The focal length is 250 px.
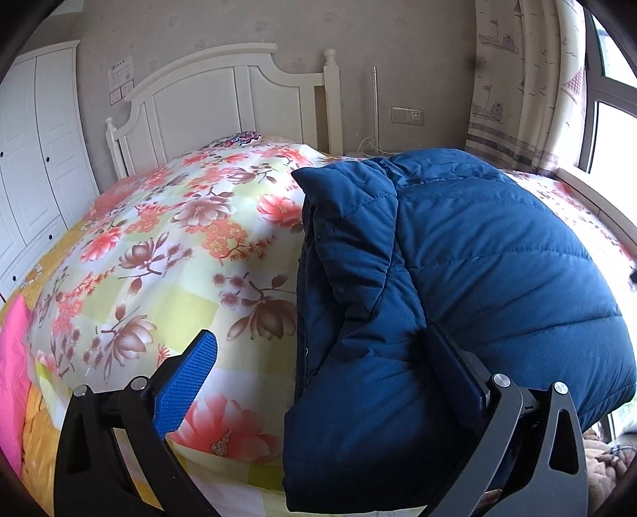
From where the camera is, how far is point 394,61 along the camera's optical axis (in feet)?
2.852

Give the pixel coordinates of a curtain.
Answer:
(513,79)

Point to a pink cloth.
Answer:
[12,358]

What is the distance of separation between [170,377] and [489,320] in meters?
0.139

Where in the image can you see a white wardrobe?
(36,151)

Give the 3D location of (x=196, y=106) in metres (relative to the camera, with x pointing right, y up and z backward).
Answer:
(-0.675, 0.849, -1.012)

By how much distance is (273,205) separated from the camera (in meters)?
0.337

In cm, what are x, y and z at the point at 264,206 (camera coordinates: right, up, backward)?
(-7.6, 7.6, -32.4)

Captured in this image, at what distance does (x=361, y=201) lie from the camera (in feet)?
0.491

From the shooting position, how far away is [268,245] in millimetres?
281

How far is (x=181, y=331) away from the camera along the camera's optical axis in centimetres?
16.5

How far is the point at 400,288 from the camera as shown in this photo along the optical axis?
116mm

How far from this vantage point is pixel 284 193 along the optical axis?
37.4 cm

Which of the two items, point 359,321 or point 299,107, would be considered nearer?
point 359,321

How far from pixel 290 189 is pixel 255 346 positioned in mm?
282

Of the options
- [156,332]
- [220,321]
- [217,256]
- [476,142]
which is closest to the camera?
[156,332]

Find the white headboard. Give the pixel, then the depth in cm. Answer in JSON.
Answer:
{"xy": [207, 99], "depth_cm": 99.5}

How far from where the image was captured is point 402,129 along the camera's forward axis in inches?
42.82

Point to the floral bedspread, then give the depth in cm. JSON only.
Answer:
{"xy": [167, 247], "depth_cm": 22.5}

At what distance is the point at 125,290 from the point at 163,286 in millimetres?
49

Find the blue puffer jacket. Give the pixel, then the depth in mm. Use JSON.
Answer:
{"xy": [478, 259], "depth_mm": 120}

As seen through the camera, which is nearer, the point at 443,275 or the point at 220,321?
the point at 443,275

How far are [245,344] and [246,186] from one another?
24.1 centimetres
